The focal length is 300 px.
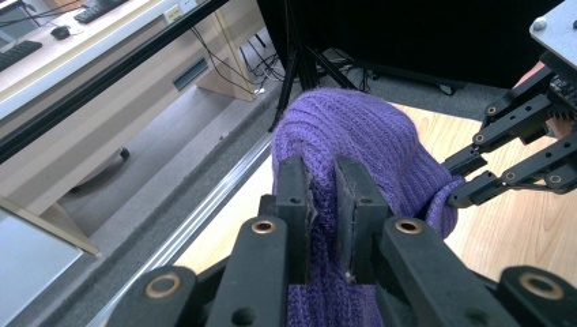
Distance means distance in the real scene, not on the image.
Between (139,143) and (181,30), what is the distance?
104.1 cm

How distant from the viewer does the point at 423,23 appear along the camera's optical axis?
49.30 inches

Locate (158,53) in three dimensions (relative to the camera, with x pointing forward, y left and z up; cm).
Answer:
(129.6, 57.5, 48.5)

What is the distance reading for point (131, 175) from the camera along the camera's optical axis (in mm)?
1657

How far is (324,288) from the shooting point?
96 mm

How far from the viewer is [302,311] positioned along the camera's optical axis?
0.094 metres

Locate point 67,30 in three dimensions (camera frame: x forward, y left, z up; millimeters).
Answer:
(1190, 901, 541)

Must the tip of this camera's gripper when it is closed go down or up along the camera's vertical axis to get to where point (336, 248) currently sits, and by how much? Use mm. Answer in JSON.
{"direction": "down", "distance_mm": 20}

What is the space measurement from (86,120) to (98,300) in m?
0.747

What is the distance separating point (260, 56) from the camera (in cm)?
208.5

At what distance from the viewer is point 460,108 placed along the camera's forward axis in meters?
1.369

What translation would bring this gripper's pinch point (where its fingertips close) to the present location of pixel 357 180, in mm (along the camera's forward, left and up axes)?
(-26, -11, 2)

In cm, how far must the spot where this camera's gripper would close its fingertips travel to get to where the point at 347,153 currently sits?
2.0

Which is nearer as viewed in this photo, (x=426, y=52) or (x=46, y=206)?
(x=46, y=206)

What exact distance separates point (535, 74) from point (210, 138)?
1596 mm

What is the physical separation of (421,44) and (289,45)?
0.618m

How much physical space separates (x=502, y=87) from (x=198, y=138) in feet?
4.961

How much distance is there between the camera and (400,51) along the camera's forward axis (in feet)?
4.692

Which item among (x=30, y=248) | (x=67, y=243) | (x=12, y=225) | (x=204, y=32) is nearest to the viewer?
(x=12, y=225)

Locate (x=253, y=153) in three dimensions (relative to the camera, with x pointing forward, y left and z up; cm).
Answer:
(152.3, 18.1, 5.4)

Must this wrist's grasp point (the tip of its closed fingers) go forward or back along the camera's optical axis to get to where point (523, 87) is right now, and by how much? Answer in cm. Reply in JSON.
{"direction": "forward", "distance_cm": 9.4}

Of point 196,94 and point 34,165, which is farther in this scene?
point 196,94

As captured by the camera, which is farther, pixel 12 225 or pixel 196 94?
pixel 196 94

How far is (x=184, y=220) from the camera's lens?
1.376 meters

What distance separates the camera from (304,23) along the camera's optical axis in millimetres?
1401

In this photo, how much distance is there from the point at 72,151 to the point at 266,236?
140.1cm

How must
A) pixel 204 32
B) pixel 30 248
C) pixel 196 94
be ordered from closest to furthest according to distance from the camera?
pixel 30 248 → pixel 204 32 → pixel 196 94
